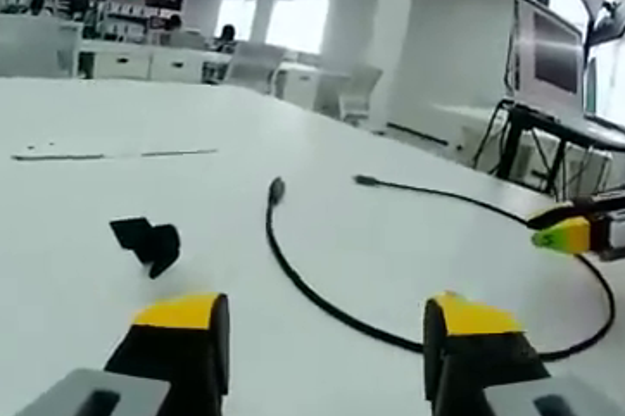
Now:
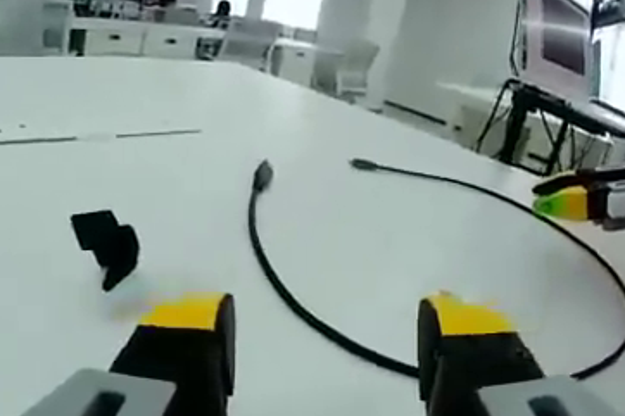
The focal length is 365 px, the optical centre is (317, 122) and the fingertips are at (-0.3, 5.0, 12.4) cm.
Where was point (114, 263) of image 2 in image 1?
[156, 258]
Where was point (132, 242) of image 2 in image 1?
[171, 240]
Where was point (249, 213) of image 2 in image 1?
[266, 222]
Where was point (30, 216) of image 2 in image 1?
[61, 226]
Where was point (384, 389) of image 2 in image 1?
[391, 387]
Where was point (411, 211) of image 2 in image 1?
[414, 222]
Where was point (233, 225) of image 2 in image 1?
[254, 231]
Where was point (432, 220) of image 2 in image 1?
[434, 230]
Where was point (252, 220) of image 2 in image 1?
[270, 228]
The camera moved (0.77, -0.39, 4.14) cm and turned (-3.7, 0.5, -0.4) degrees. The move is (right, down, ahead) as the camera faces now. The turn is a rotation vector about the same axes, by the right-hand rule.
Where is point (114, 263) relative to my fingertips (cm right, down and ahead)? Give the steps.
Same point in image 1: (156, 258)
Lens distortion: too large to triangulate
Depth ≈ 16.4 cm
Right of the camera ≈ -10.9 cm
Down from the camera ≈ 7.6 cm
Offset = (right, down, depth) − fingertips = (-10.9, 7.6, 16.4) − (-0.3, 5.0, 12.4) = (-10.6, 2.6, 4.0) cm
Between the fingers? no
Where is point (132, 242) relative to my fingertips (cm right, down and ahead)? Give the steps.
Same point in image 1: (171, 240)
Lens distortion: too large to triangulate
Depth ≈ 17.1 cm
Right of the camera ≈ -10.0 cm
Down from the camera ≈ 6.5 cm
Offset = (right, down, depth) − fingertips = (-10.0, 6.5, 17.1) − (-0.3, 5.0, 12.4) = (-9.7, 1.5, 4.7) cm
Between the fingers? no
